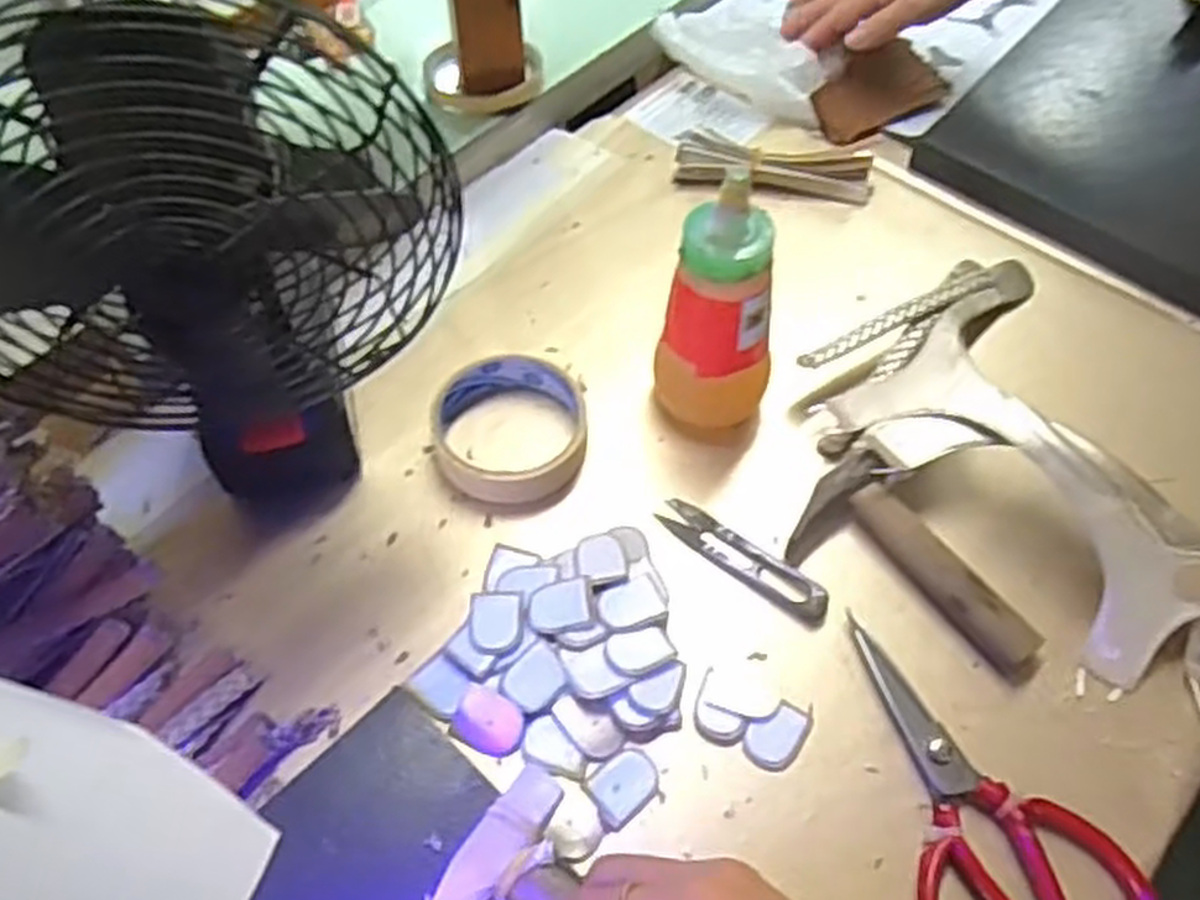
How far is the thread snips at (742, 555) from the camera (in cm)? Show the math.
Endpoints: (655, 514), (823, 620)
Actual size ≈ 10.4 cm
Size in the image = √((823 − 655)² + (620 − 514)²) = 199 px
Focal length ≈ 980 px
Distance = focal length × actual size / size in the image = 980 × 10.4 / 199 = 51.2 cm
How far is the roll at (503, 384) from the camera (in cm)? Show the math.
Endpoints: (430, 430), (587, 430)
Actual size ≈ 8.8 cm
Size in the image = 587 − 430 = 157 px
Distance = focal length × actual size / size in the image = 980 × 8.8 / 157 = 54.9 cm
